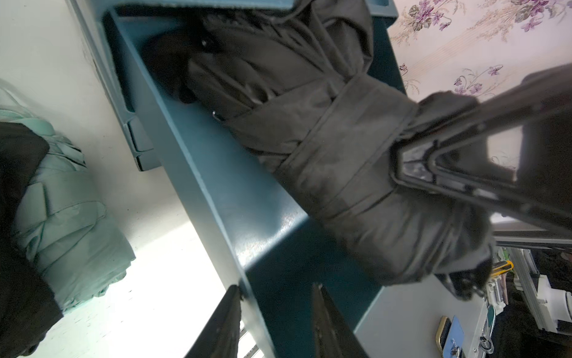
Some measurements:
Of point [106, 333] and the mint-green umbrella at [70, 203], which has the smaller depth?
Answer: The mint-green umbrella at [70, 203].
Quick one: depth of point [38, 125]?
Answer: 181 mm.
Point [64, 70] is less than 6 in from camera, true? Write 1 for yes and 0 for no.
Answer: 0
